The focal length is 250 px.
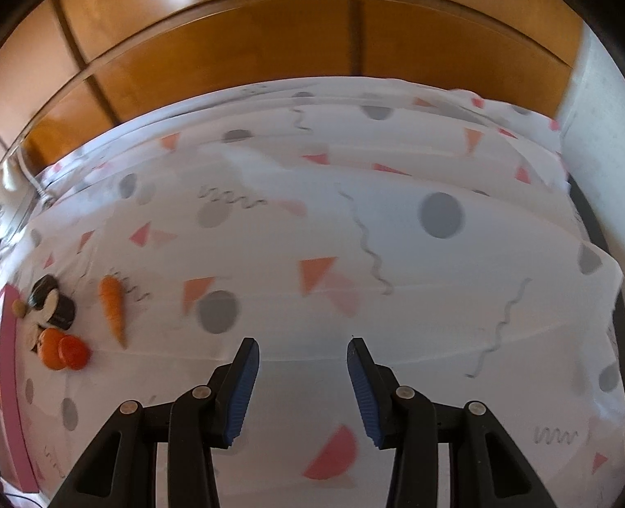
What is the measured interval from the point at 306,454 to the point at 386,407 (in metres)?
0.08

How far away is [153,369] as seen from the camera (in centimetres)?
13.5

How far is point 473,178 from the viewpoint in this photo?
19.7cm

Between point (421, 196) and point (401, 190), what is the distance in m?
0.01

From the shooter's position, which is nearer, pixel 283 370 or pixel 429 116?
pixel 283 370

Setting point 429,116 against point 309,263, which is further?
point 429,116

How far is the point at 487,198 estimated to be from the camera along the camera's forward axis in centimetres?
13.9

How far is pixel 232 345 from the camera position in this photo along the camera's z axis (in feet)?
0.47

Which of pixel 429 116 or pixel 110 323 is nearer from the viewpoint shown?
pixel 110 323

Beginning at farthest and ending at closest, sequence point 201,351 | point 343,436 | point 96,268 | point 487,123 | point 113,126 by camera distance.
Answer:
1. point 113,126
2. point 487,123
3. point 96,268
4. point 201,351
5. point 343,436

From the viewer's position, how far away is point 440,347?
13.2 centimetres

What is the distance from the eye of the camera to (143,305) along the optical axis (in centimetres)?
16.1

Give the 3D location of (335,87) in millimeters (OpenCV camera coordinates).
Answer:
(31, -214, 271)

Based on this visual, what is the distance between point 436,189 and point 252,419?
0.18 metres

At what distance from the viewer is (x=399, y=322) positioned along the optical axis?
0.14 m

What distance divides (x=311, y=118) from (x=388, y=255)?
0.14 m

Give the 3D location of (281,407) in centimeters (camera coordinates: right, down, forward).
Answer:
(-1.7, 8.7, 12.3)

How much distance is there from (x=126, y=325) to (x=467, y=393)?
9.76 inches

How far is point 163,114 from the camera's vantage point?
0.903 ft

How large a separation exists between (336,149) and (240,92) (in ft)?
0.59

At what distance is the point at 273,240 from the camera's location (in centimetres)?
18.0

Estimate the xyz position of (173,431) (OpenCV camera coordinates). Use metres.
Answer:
(-0.039, 0.049, 0.049)

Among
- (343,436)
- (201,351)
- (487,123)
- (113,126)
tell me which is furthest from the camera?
(113,126)
